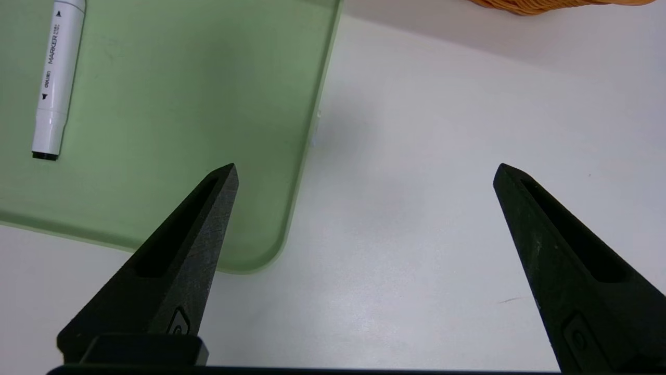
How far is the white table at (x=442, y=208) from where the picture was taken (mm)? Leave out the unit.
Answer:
285
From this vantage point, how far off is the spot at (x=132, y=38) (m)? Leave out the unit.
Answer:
0.266
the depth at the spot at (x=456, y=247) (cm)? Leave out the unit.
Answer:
28.5
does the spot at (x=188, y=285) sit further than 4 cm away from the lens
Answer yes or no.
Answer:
Yes
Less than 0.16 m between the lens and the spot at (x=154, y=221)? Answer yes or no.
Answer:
No
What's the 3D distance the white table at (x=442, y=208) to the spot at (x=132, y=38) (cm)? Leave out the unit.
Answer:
28.6
